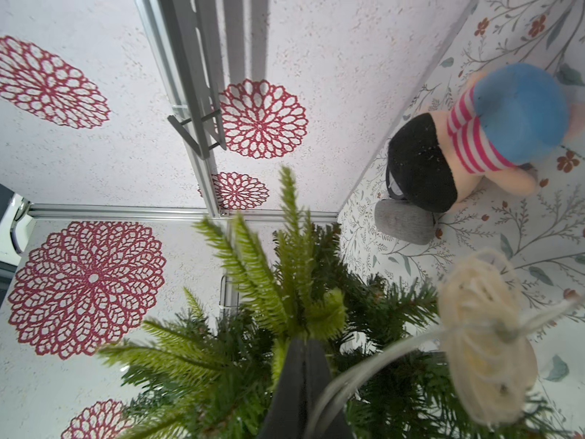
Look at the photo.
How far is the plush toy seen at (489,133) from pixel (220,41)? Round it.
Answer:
39 cm.
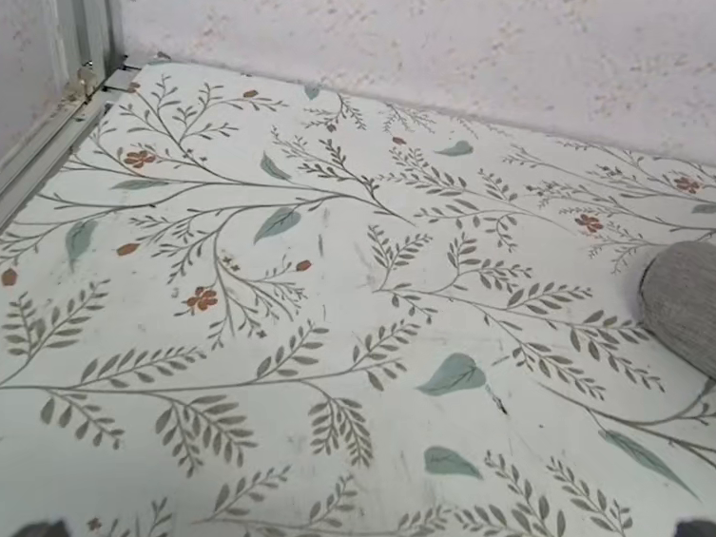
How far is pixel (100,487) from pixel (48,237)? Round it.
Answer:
13 cm.
